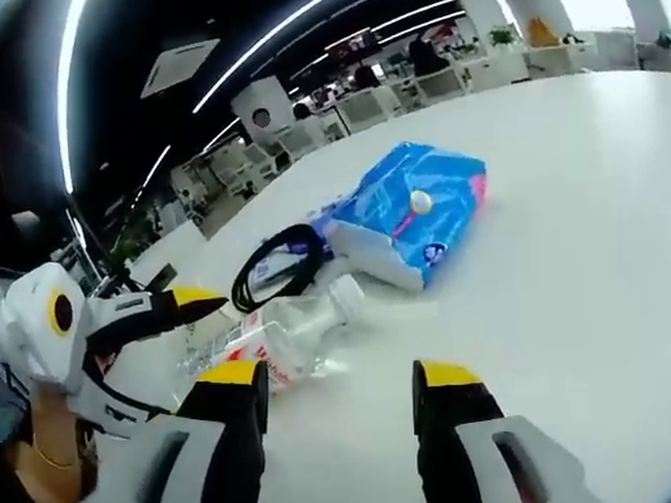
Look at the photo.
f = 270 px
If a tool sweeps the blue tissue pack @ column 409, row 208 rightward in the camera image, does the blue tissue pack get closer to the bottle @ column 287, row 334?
No
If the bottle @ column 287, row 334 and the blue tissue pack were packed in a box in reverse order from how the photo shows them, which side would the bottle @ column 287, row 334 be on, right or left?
Right
